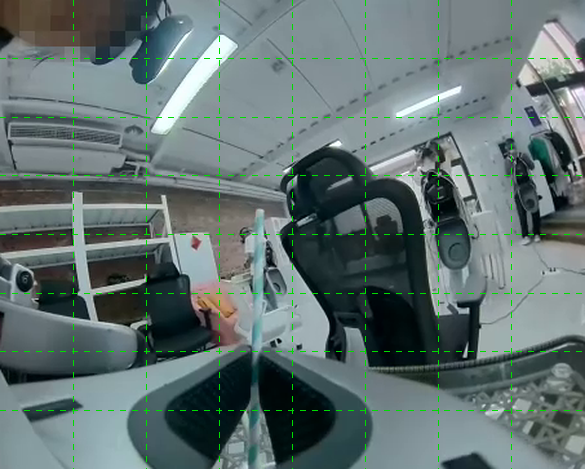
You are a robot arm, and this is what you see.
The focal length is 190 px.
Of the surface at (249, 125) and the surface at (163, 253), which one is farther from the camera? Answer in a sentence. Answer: Comparing the surface at (249, 125) and the surface at (163, 253), the more distant object is the surface at (249, 125).
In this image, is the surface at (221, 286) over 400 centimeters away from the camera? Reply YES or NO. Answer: NO
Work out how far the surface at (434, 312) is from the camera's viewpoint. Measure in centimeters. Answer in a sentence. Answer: Measured from the camera, the surface at (434, 312) is 40 centimeters away.
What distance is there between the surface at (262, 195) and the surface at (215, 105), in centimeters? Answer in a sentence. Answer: The Euclidean distance from the surface at (262, 195) to the surface at (215, 105) measures 250 centimeters.
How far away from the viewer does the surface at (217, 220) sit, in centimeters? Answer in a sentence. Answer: The camera is separated from the surface at (217, 220) by 326 centimeters.
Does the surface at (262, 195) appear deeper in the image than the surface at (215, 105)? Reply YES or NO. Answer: YES
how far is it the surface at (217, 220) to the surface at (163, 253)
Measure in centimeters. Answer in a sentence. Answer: The estimated distance from the surface at (163, 253) to the surface at (217, 220) is 136 centimeters.
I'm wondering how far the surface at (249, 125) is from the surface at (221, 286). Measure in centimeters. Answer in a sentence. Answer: The 3D distance between the surface at (221, 286) and the surface at (249, 125) comes to 217 centimeters.
